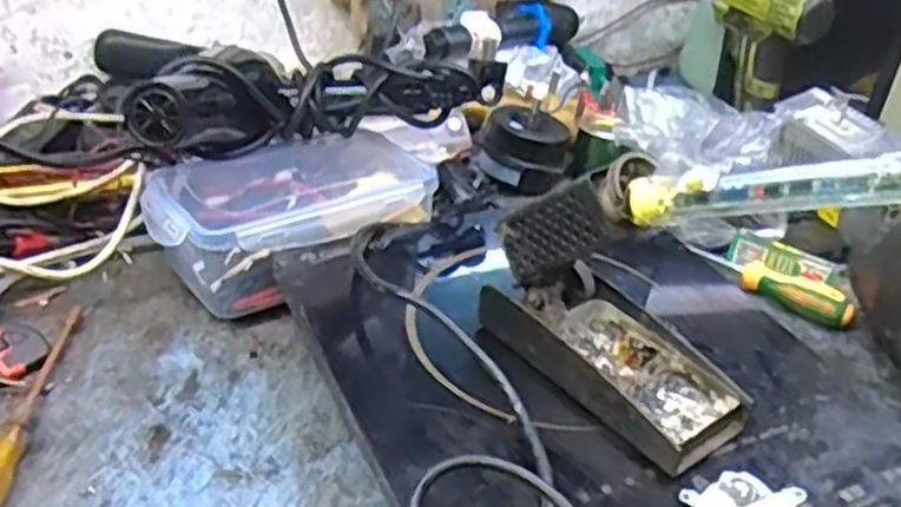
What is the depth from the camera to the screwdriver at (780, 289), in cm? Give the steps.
Edge pixels: (684, 244), (855, 317)
Real span across the view ≈ 15.5 cm
Span in pixels = sqrt((855 - 684)^2 + (317 - 244)^2) = 186 px
Focal length ≈ 860 px
Distance from the camera = focal length * real span / span in pixels = 860 * 15.5 / 186 = 71.7 cm
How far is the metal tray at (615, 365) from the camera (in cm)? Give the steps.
Edge pixels: (486, 284), (704, 457)
Real span across the view ≈ 16.5 cm
Span in pixels = sqrt((704 - 486)^2 + (457 - 284)^2) = 278 px
Distance from the camera = focal length * real span / span in pixels = 860 * 16.5 / 278 = 51.0 cm
